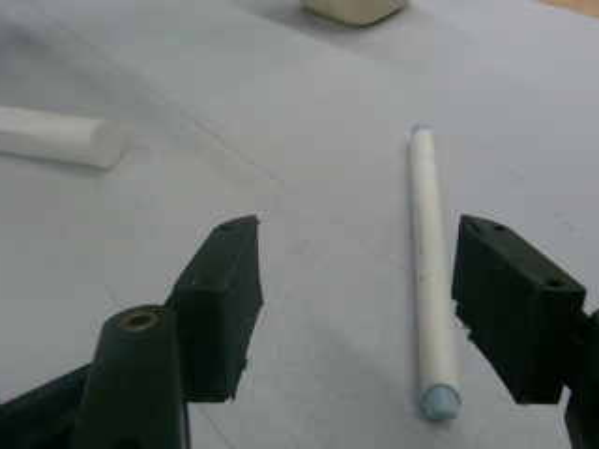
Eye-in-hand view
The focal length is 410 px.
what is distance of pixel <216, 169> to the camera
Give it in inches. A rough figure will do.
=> 9in.
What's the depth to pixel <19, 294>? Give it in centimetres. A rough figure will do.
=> 17cm.
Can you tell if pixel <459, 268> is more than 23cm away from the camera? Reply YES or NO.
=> NO.
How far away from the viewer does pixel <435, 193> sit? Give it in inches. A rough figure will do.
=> 7in.
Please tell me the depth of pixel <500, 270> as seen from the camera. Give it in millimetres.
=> 77mm.
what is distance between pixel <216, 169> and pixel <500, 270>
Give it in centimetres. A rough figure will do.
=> 17cm.
